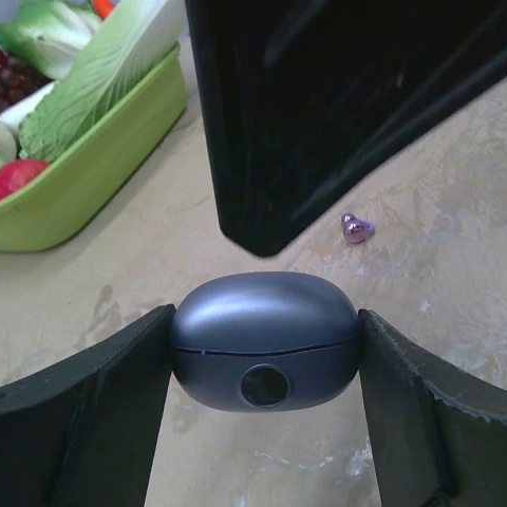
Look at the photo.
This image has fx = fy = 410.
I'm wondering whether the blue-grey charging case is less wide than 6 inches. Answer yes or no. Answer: Yes.
